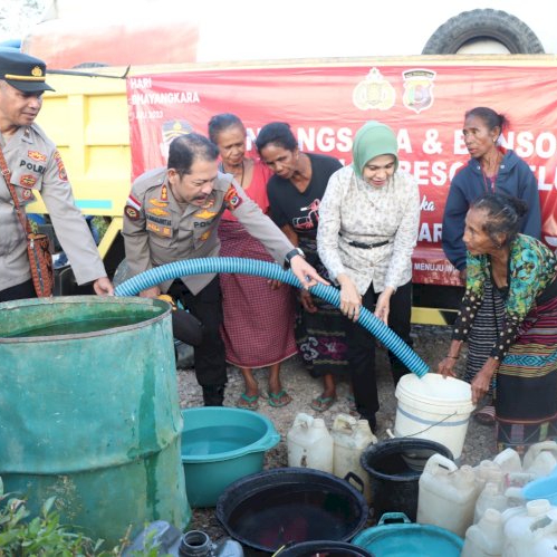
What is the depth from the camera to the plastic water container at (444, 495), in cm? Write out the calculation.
Edge pixels: (445, 457), (423, 524)
Real span parallel to the image plane ≈ 27.2 cm
Span in the image = √((445 − 423)² + (524 − 457)²) = 71 px
Focal length ≈ 610 px
Distance from the camera = focal length × real span ÷ span in the image = 610 × 27.2 ÷ 71 = 233.7 cm
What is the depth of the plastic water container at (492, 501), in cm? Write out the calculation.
Edge pixels: (501, 486), (473, 522)
Real span parallel to the image plane ≈ 16.7 cm
Span in the image = √((501 − 473)² + (522 − 486)²) = 46 px
Distance from the camera = focal length × real span ÷ span in the image = 610 × 16.7 ÷ 46 = 221.5 cm
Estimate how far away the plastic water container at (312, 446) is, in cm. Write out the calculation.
Edge pixels: (308, 414), (309, 468)
Real span parallel to the image plane ≈ 24.8 cm
Span in the image = √((309 − 308)² + (468 − 414)²) = 54 px
Distance from the camera = focal length × real span ÷ span in the image = 610 × 24.8 ÷ 54 = 280.1 cm
